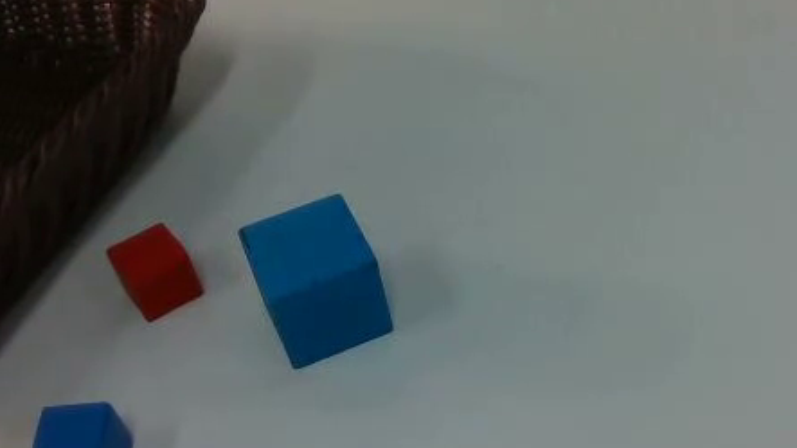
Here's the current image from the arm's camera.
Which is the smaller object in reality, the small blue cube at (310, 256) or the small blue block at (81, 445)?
The small blue block.
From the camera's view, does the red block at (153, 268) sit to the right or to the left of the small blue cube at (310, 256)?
Left.
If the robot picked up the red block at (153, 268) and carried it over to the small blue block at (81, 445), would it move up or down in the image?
Down.
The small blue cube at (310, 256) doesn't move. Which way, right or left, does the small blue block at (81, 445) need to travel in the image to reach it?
Right.
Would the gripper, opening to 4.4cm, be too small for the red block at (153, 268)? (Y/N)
N.
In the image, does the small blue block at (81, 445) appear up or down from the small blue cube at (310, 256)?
Down.
